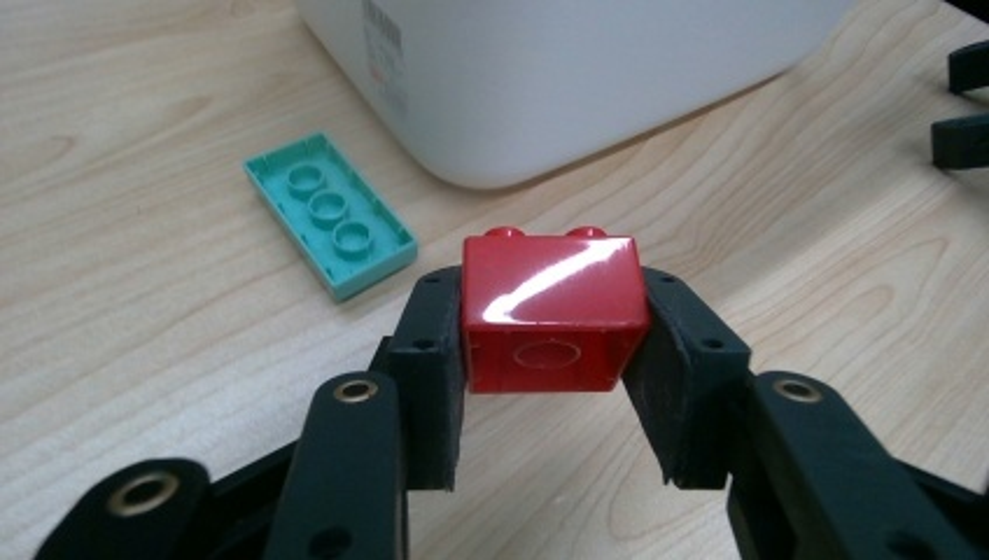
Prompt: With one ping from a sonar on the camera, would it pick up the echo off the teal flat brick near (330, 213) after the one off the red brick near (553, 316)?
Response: yes

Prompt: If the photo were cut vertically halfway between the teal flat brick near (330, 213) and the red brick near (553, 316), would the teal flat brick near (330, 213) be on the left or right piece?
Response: left

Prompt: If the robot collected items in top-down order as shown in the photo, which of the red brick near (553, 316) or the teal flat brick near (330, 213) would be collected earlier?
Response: the teal flat brick

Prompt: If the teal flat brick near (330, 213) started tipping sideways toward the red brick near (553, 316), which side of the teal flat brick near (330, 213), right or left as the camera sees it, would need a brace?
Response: right

